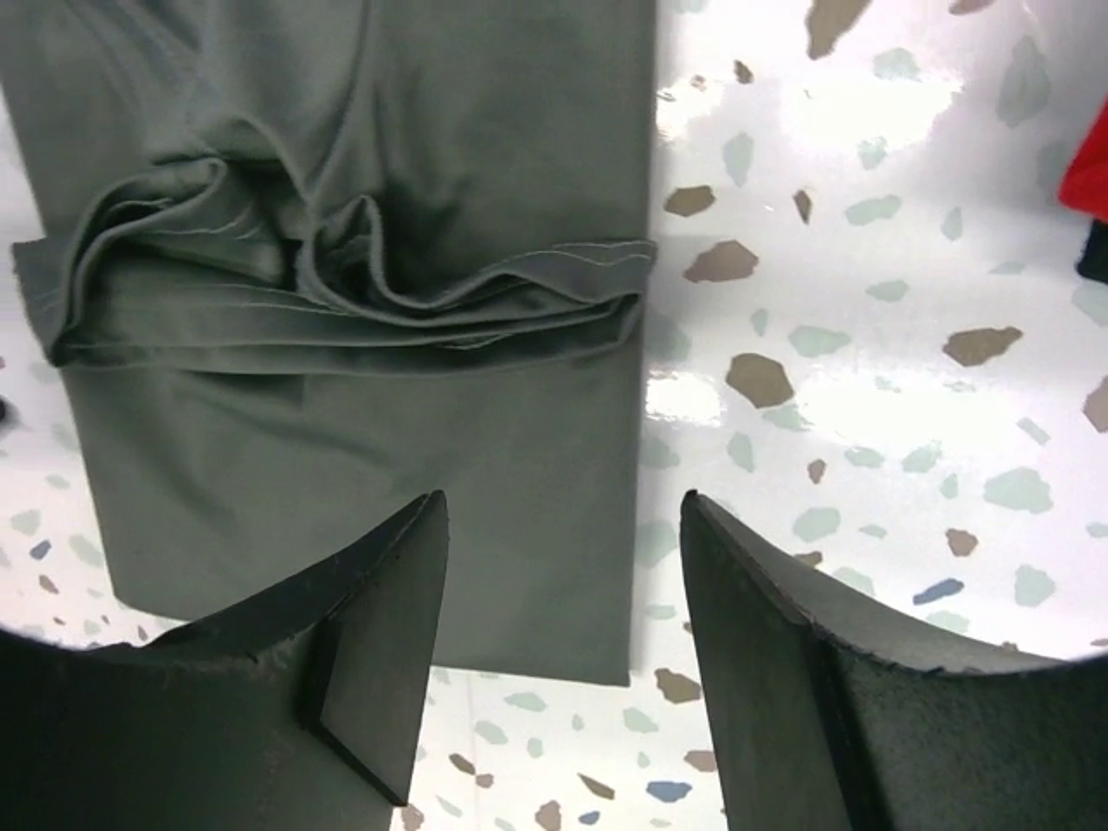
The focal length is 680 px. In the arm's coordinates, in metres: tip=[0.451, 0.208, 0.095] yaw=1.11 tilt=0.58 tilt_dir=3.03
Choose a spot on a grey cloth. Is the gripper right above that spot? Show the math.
Grey cloth: at (333, 281)
Where the gripper would land: (617, 403)
Error right in the picture ≈ -0.075 m
Error up in the picture ≈ 0.042 m
Picture right, in the arm's axes = (cos(yaw), sin(yaw)) = (cos(1.11), sin(1.11)) = (0.445, 0.896)
Picture up, in the arm's axes = (-sin(yaw), cos(yaw)) = (-0.896, 0.445)
Move = error right × picture right + error up × picture up = -0.075 × (0.445, 0.896) + 0.042 × (-0.896, 0.445) = (-0.071, -0.049) m
Goal = tip + move = (0.451, 0.208) + (-0.071, -0.049) = (0.380, 0.159) m
Distance to move = √((-0.071)² + (-0.049)²) = 0.086 m
Lined up (within 0.02 m)? 0.086 ≥ 0.02, so no
